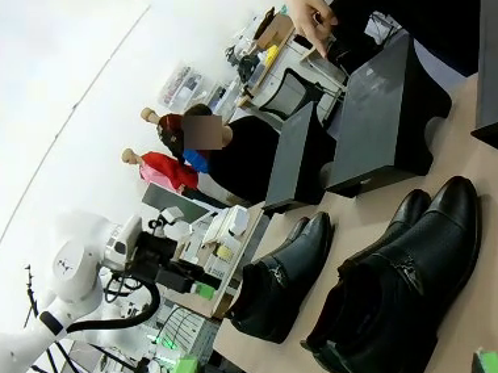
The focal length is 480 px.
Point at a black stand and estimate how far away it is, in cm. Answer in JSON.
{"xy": [392, 99], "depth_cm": 73.3}
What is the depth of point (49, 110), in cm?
430.9
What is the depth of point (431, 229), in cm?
53.3
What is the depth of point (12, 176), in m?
4.14
